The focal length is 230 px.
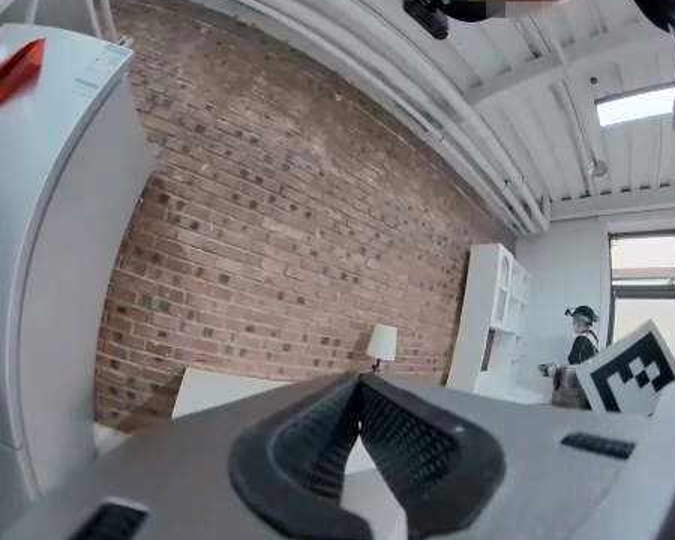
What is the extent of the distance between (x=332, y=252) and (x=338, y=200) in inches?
11.47

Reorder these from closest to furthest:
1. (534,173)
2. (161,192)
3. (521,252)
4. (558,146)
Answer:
1. (161,192)
2. (558,146)
3. (534,173)
4. (521,252)

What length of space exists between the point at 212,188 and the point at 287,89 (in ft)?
2.303

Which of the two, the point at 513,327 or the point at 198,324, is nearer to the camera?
the point at 198,324

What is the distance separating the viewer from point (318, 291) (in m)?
1.141

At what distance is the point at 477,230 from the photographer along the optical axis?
1.941m

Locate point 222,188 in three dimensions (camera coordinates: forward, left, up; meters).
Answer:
(0.916, 0.509, 0.355)

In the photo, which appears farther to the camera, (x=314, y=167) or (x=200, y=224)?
(x=314, y=167)

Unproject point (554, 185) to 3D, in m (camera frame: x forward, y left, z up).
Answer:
(1.843, -2.494, 0.991)

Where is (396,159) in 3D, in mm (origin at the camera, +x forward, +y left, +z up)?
(1418, -397, 762)

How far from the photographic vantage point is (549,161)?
1.578 metres

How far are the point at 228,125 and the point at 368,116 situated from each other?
0.882 meters

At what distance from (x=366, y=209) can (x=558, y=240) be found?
262.8 cm

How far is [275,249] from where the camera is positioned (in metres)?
1.035

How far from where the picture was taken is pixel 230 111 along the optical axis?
2.977 feet

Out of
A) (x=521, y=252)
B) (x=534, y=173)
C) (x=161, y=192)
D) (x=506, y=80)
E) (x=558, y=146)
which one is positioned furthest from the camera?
(x=521, y=252)

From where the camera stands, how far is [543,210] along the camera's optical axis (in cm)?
207.9

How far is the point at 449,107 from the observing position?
140.6cm

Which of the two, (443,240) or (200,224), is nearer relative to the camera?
(200,224)

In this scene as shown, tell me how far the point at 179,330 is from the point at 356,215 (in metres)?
1.035

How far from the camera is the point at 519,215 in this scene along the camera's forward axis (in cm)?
199.9

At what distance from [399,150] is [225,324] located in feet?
4.934

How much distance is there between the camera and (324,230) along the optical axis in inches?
45.57
